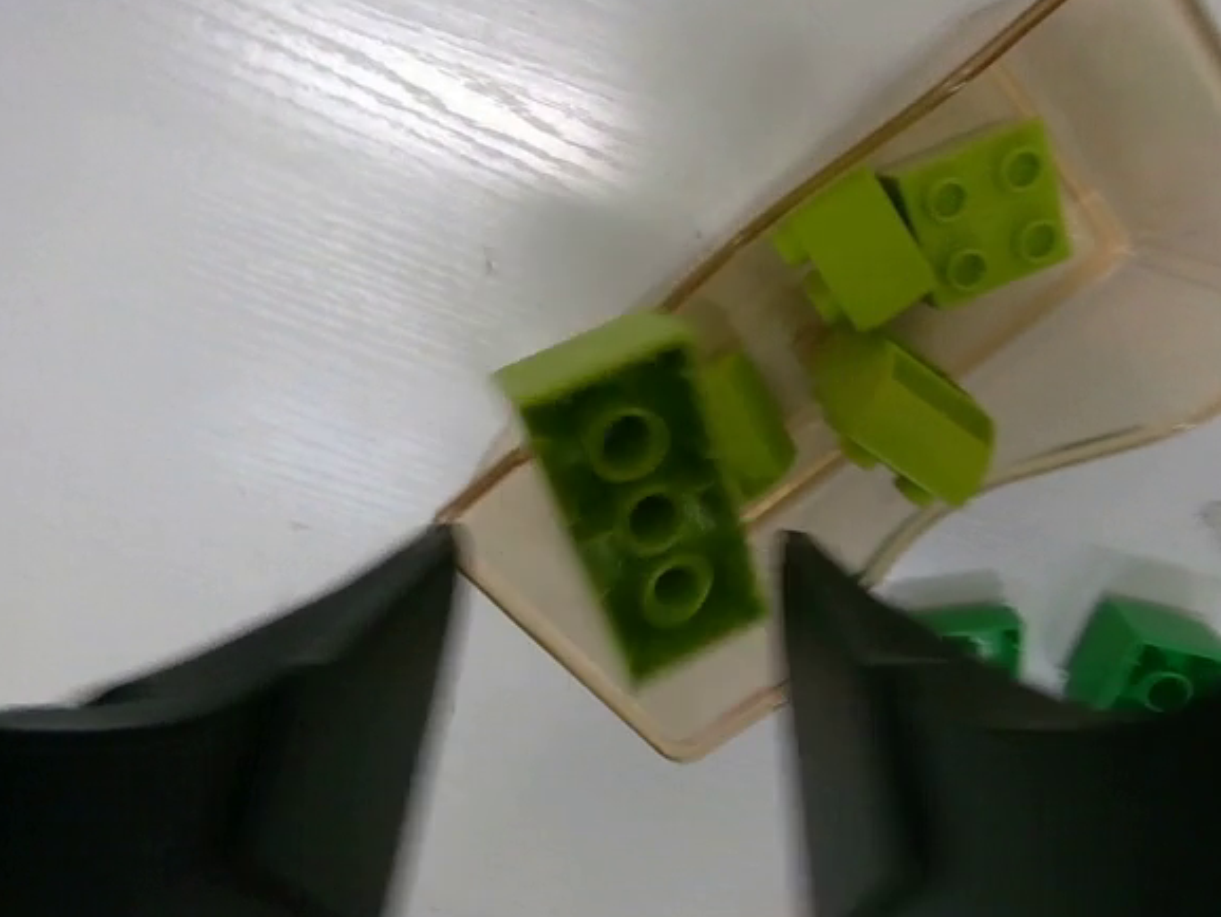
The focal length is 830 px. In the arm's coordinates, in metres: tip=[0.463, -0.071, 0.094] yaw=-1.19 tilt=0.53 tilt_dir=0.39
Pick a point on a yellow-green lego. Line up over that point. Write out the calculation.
Yellow-green lego: pixel (894, 408)
Spot straight below the gripper: (604, 550)
Gap right in the picture ≈ 0.057 m
Gap up in the picture ≈ 0.019 m
Picture right, in the arm's axes = (cos(yaw), sin(yaw)) = (cos(-1.19), sin(-1.19)) = (0.372, -0.928)
Picture up, in the arm's axes = (-sin(yaw), cos(yaw)) = (0.928, 0.372)
Move = gap right · picture right + gap up · picture up = 0.057 · (0.372, -0.928) + 0.019 · (0.928, 0.372) = (0.039, -0.046) m
Goal = tip + move = (0.463, -0.071) + (0.039, -0.046) = (0.502, -0.117) m
Distance to move = √(0.039² + (-0.046)²) = 0.060 m
Lined up already (within 0.02 m)? 0.060 ≥ 0.02, so no
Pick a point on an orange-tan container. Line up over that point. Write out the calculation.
Orange-tan container: pixel (1179, 303)
Spot straight below the gripper: (604, 550)
Gap right in the picture ≈ 0.123 m
Gap up in the picture ≈ 0.038 m
Picture right, in the arm's axes = (cos(yaw), sin(yaw)) = (cos(-1.19), sin(-1.19)) = (0.372, -0.928)
Picture up, in the arm's axes = (-sin(yaw), cos(yaw)) = (0.928, 0.372)
Move = gap right · picture right + gap up · picture up = 0.123 · (0.372, -0.928) + 0.038 · (0.928, 0.372) = (0.081, -0.100) m
Goal = tip + move = (0.463, -0.071) + (0.081, -0.100) = (0.544, -0.171) m
Distance to move = √(0.081² + (-0.100)²) = 0.129 m
Lined up already (within 0.02 m)? 0.129 ≥ 0.02, so no
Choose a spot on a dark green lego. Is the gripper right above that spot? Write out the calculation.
Dark green lego: pixel (1148, 656)
Spot straight below the gripper: (604, 550)
Gap right in the picture ≈ 0.146 m
Gap up in the picture ≈ -0.060 m
Picture right, in the arm's axes = (cos(yaw), sin(yaw)) = (cos(-1.19), sin(-1.19)) = (0.372, -0.928)
Picture up, in the arm's axes = (-sin(yaw), cos(yaw)) = (0.928, 0.372)
Move = gap right · picture right + gap up · picture up = 0.146 · (0.372, -0.928) + (-0.060) · (0.928, 0.372) = (-0.001, -0.158) m
Goal = tip + move = (0.463, -0.071) + (-0.001, -0.158) = (0.462, -0.229) m
Distance to move = √((-0.001)² + (-0.158)²) = 0.158 m
Lined up (within 0.02 m)? 0.158 ≥ 0.02, so no
